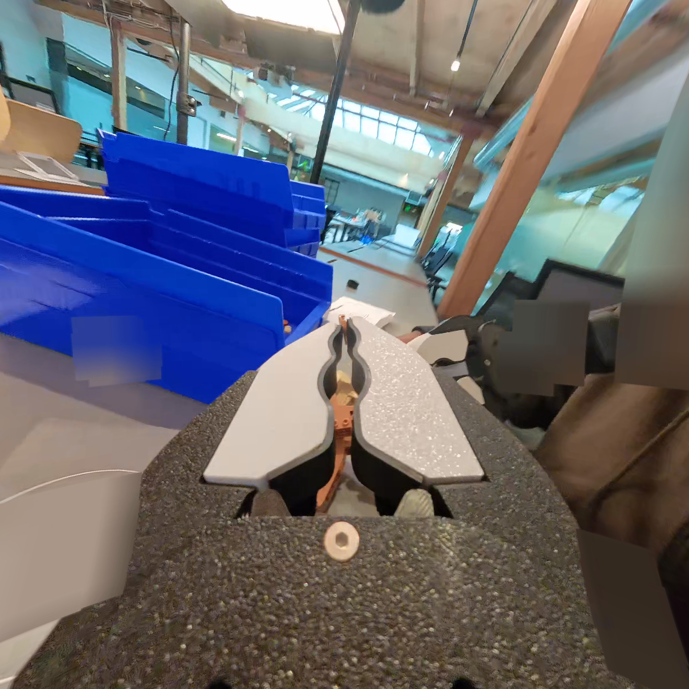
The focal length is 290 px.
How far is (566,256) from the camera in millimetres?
3304

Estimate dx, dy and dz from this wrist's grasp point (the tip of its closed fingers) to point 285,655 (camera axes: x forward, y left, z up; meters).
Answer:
(-0.106, 0.007, -0.051)

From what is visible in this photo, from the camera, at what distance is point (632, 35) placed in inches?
113.62

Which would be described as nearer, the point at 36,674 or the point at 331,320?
the point at 36,674

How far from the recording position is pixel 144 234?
1.345 ft

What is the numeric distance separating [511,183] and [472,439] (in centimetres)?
187.4

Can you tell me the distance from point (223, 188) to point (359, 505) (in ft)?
1.395

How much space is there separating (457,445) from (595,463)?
0.344m

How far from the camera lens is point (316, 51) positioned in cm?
64.6

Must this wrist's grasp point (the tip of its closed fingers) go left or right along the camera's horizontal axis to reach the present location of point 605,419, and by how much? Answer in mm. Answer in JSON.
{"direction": "right", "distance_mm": 280}

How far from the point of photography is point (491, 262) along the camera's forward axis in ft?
5.460

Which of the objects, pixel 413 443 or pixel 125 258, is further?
pixel 125 258

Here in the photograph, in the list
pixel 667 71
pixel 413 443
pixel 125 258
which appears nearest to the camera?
pixel 413 443

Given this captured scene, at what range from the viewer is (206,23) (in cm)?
60.4

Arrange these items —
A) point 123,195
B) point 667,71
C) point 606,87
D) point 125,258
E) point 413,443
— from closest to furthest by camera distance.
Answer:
point 413,443, point 125,258, point 123,195, point 667,71, point 606,87

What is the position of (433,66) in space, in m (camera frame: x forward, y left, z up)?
(4.482, -1.383, 4.315)

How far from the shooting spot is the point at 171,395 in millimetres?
273

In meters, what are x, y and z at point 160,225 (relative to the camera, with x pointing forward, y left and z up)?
(0.411, 0.262, 0.169)

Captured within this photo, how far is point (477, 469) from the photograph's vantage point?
65mm

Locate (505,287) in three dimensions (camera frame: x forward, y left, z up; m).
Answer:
(1.637, -0.913, 0.320)

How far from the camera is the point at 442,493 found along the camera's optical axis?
61 mm

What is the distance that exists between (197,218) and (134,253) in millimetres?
228

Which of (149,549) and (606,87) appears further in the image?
(606,87)

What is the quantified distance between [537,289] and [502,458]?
3.187 ft

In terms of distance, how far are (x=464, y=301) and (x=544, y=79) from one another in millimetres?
1146

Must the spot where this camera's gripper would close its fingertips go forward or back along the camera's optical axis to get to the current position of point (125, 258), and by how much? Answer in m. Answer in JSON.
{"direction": "forward", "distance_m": 0.073}

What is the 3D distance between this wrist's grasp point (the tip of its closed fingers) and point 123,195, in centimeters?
48.4
